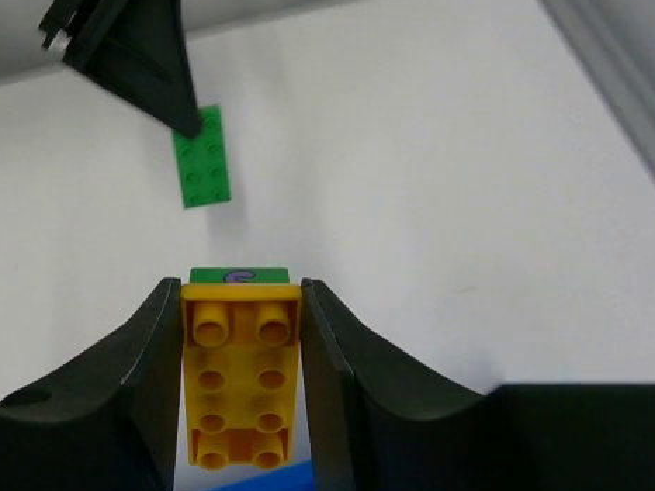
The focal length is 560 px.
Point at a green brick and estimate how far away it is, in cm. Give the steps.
Pixel: (201, 158)
Edge pixels: (176, 159), (225, 153)
Size in the image = sqrt((225 - 176)^2 + (159 - 153)^2) = 49 px
Physical size ≈ 3.0 cm
Depth = focal length * physical size / size in the image = 560 * 3.0 / 49 = 34.3 cm
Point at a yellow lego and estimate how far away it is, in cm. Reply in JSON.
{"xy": [241, 327], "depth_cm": 14.2}
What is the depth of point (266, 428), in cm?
15.4
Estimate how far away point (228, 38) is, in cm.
59.8
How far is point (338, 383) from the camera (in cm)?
8.6
